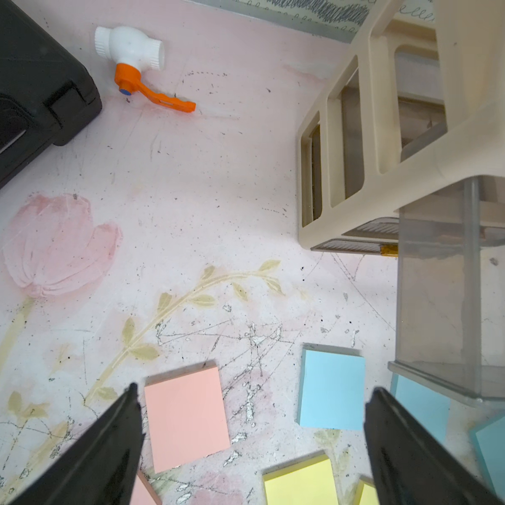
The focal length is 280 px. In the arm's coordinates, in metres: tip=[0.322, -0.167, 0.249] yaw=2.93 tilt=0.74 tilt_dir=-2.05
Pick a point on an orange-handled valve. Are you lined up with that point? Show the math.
Orange-handled valve: pixel (126, 74)
Spot straight below the gripper: (207, 345)
Error right in the picture: about -0.103 m
Error up in the picture: about 0.282 m
Picture right, in the arm's axes = (cos(yaw), sin(yaw)) = (cos(2.93), sin(2.93)) = (-0.978, 0.210)
Picture up, in the arm's axes = (-sin(yaw), cos(yaw)) = (-0.210, -0.978)
Move = error right * picture right + error up * picture up = -0.103 * (-0.978, 0.210) + 0.282 * (-0.210, -0.978) = (0.042, -0.297) m
Goal = tip + move = (0.322, -0.167) + (0.042, -0.297) = (0.364, -0.464) m
Distance to move = sqrt(0.042^2 + (-0.297)^2) = 0.300 m
Lined up (within 0.02 m)? 0.300 >= 0.02, so no
